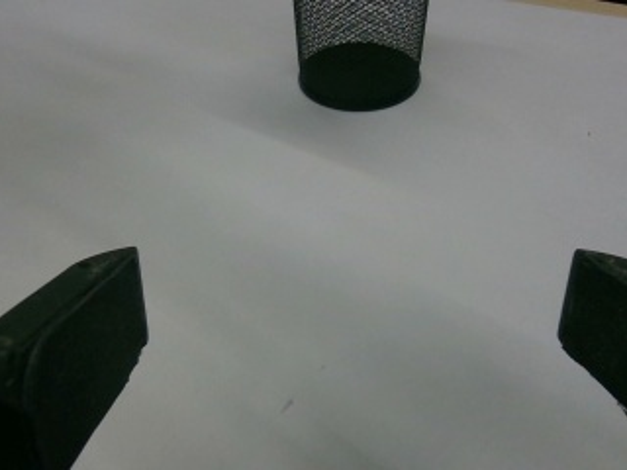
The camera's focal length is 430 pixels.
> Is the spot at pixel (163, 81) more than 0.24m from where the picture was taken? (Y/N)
Y.
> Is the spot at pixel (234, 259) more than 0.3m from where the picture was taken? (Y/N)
N.
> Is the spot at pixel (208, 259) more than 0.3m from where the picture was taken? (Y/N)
N.
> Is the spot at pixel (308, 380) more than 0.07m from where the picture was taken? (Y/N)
Y.
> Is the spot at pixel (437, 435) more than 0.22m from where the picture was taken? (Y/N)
N.
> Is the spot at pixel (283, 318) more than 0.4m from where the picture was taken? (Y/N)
N.
